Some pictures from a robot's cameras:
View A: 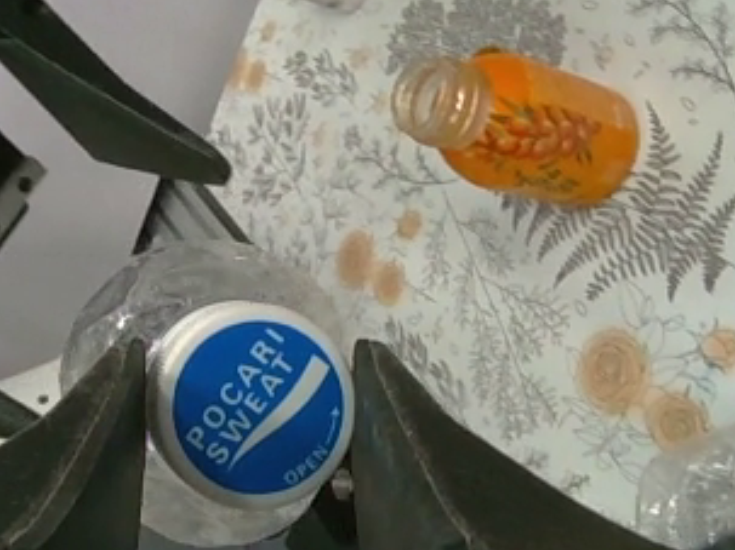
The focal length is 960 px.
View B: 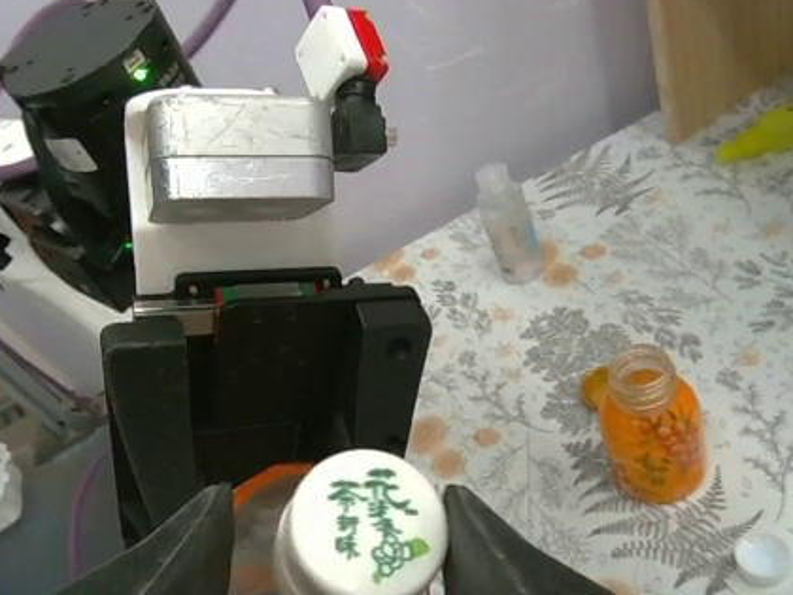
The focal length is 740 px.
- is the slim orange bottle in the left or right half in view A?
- Right
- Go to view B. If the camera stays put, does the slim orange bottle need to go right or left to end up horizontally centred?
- Left
